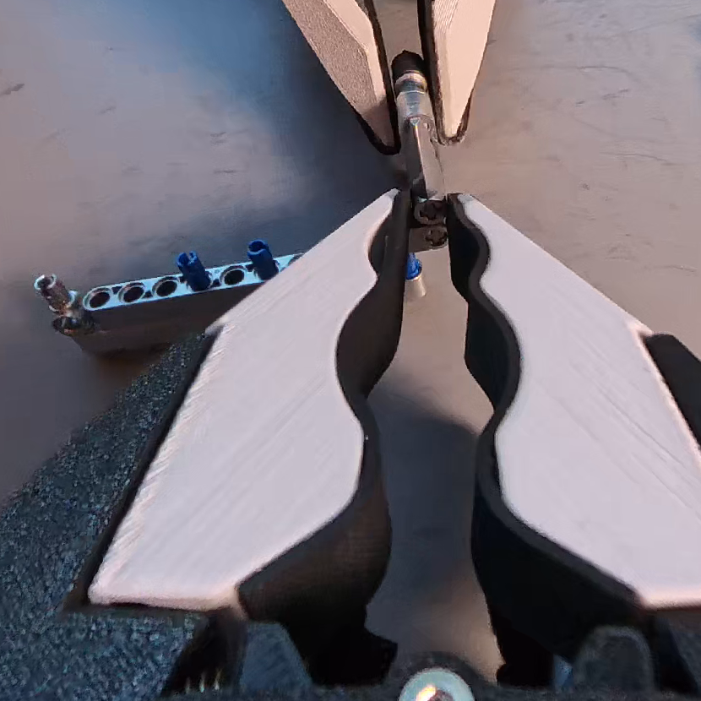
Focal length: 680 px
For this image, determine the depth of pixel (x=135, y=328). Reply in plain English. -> It's about 7 in away.
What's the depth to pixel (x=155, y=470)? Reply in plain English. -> Depth: 3 in.
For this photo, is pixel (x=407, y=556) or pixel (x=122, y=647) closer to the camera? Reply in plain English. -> I'd say pixel (x=122, y=647).
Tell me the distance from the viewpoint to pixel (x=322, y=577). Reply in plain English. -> Pixel (x=322, y=577) sits about 3 in away.
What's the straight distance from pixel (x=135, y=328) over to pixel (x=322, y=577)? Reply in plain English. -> Approximately 5 in.
